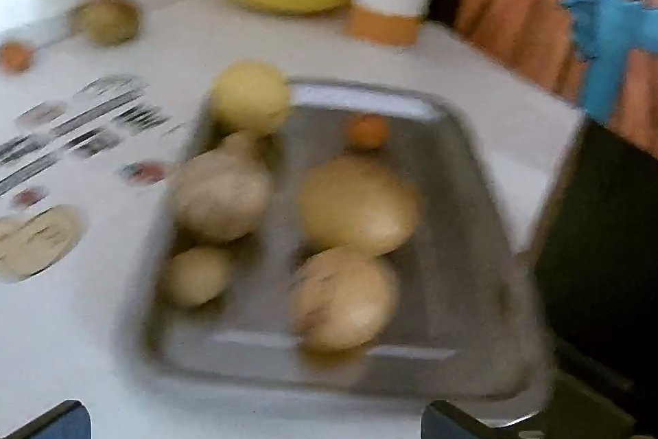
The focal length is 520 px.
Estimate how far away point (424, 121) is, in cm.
39.1
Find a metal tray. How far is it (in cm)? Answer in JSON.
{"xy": [464, 336], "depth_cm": 24.2}
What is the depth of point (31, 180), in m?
0.316
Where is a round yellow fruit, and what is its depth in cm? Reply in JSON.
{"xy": [251, 95], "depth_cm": 33.0}
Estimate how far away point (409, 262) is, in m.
0.279
